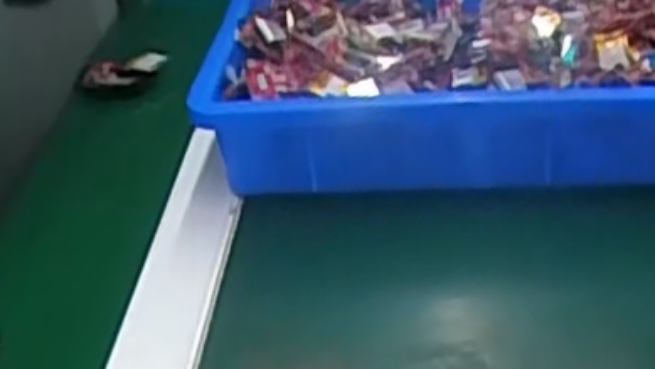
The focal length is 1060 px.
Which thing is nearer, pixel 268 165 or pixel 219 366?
pixel 219 366

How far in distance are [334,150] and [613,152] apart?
0.480 ft

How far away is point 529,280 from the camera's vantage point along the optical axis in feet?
1.679

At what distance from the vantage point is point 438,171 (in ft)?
1.816

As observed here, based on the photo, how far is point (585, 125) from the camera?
1.763ft

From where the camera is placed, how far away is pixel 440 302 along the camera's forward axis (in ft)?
1.647

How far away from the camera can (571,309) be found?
0.495 metres

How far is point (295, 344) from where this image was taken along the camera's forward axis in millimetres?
491

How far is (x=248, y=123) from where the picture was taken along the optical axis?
0.550 metres

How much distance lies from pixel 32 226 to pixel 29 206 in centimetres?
2.0

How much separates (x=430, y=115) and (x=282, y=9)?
14.7 centimetres

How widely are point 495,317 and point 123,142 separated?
0.361 m

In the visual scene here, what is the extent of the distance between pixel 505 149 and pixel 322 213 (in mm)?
104

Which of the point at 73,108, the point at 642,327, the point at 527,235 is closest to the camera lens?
the point at 642,327

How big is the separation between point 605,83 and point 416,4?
0.190 meters

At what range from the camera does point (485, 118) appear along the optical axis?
0.532m

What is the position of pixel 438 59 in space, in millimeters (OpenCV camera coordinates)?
(63, -70, 596)

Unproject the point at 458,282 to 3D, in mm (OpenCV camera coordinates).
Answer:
(64, 48, 516)

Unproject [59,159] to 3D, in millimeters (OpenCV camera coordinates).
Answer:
(-190, -18, 776)

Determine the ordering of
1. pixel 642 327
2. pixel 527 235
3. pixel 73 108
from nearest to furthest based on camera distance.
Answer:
1. pixel 642 327
2. pixel 527 235
3. pixel 73 108

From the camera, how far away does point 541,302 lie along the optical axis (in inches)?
19.69

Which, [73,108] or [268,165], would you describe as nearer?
[268,165]

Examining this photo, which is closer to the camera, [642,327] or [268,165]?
[642,327]
